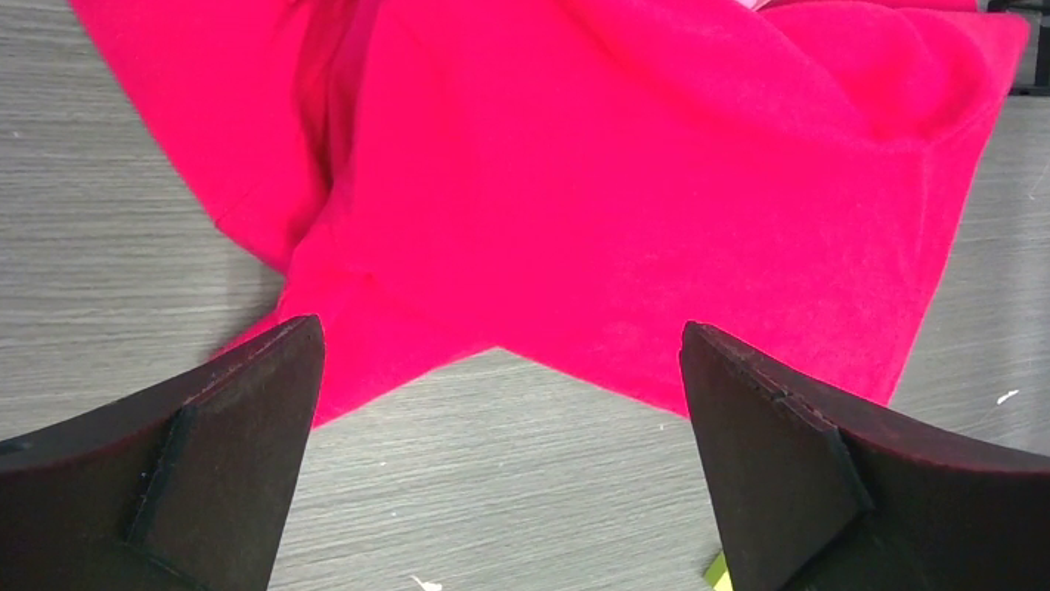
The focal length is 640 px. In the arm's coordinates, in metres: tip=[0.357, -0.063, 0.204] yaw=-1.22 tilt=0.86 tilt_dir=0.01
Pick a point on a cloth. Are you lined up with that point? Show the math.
Cloth: pixel (548, 158)
Spot straight below the gripper: (384, 267)
Offset right in the picture ≈ 0.085 m
Offset up in the picture ≈ 0.051 m
Picture right, in the arm's axes = (cos(yaw), sin(yaw)) = (cos(-1.22), sin(-1.22)) = (0.344, -0.939)
Picture up, in the arm's axes = (-sin(yaw), cos(yaw)) = (0.939, 0.344)
Move = offset right × picture right + offset up × picture up = 0.085 × (0.344, -0.939) + 0.051 × (0.939, 0.344) = (0.077, -0.062) m
New position = tip + move = (0.357, -0.063) + (0.077, -0.062) = (0.434, -0.125) m
Distance to move = √(0.077² + (-0.062)²) = 0.099 m
Lined up (within 0.02 m)? 0.099 ≥ 0.02, so no
